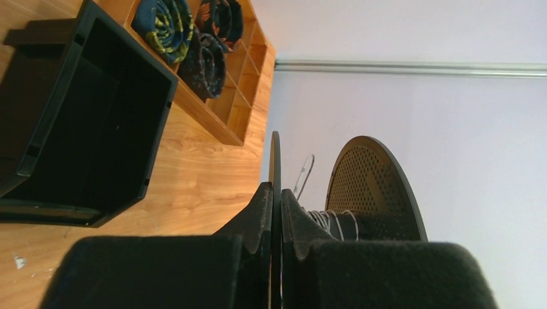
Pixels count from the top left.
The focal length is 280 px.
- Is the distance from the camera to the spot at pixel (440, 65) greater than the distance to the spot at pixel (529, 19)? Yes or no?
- yes
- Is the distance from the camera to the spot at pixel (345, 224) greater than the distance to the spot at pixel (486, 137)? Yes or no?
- no
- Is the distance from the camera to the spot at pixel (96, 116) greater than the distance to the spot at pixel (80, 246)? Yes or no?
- yes
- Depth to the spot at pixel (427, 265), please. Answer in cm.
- Around 3.2 cm.
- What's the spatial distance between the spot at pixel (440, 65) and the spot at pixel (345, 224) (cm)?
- 81.1 cm
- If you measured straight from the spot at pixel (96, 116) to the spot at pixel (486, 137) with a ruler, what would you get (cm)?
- Estimated: 90.6 cm.
